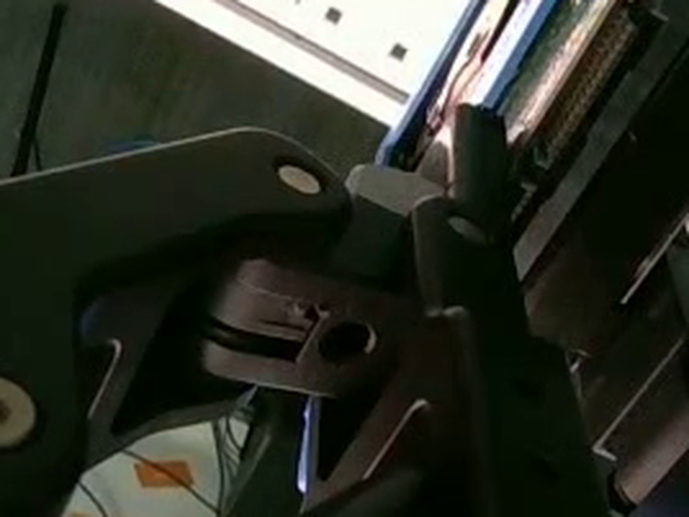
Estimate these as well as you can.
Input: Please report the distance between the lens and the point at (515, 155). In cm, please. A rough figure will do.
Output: Roughly 14 cm
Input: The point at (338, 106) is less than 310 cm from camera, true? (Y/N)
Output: Y
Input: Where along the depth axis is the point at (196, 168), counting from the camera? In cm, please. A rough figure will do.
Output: Roughly 11 cm
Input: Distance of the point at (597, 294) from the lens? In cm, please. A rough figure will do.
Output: Roughly 13 cm
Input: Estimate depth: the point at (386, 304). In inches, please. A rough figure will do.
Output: Roughly 4 in
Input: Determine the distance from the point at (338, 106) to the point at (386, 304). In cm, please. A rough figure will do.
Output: Roughly 137 cm
